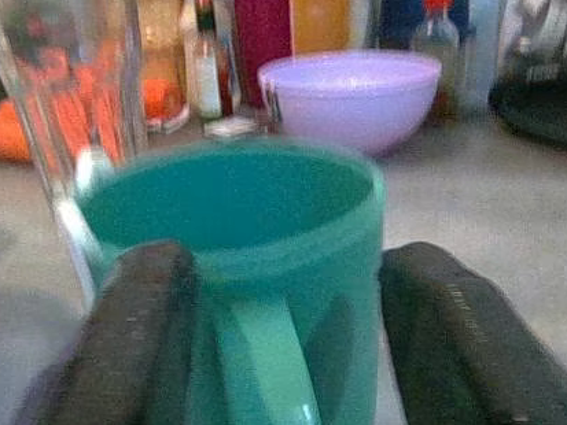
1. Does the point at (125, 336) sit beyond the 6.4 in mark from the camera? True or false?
False
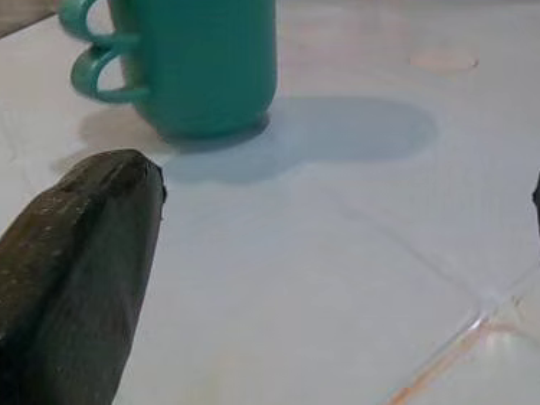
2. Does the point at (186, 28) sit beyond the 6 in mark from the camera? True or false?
True
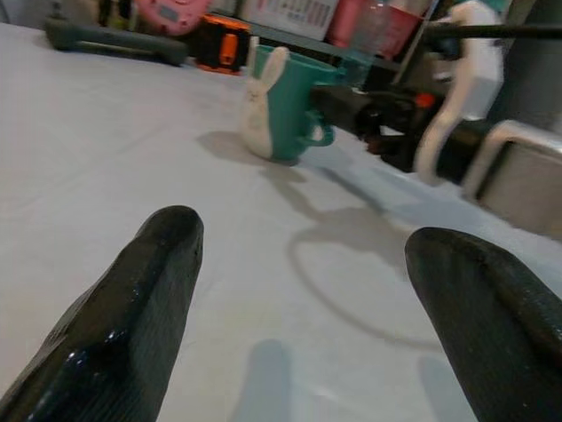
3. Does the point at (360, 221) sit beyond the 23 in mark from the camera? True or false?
False
